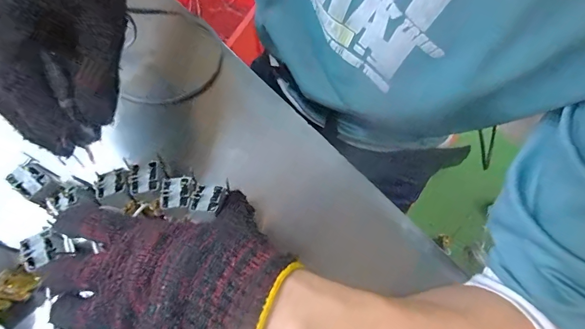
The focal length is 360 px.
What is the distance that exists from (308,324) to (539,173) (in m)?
0.191

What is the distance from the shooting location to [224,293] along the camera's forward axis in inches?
7.71

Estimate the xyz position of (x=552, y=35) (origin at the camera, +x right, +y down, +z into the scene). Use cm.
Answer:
(14.0, -6.9, 19.2)

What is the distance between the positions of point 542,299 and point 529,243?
0.036m

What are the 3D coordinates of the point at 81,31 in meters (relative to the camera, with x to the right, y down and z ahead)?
(-0.143, -0.090, 0.243)

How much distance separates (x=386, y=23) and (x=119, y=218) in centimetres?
23.1

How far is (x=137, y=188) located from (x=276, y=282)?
0.517ft

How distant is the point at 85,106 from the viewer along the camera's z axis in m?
0.252

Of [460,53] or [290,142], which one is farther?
[290,142]

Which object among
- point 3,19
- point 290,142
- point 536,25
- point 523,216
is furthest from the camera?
point 290,142

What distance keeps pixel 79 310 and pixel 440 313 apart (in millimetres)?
227

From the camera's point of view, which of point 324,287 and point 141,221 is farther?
point 141,221

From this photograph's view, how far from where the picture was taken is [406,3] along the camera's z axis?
0.231 m

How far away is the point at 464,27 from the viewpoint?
21.8cm

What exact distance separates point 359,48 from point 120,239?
23.7 cm

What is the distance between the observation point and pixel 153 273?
8.42 inches

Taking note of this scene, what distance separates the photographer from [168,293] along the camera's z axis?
0.204 meters

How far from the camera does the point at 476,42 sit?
8.72 inches

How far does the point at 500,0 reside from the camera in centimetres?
19.5

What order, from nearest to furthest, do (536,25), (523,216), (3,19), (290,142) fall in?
(536,25) → (3,19) → (523,216) → (290,142)

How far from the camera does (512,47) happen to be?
0.686 feet

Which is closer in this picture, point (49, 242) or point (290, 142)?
point (49, 242)

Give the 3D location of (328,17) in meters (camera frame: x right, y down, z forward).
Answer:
(0.030, -0.124, 0.300)
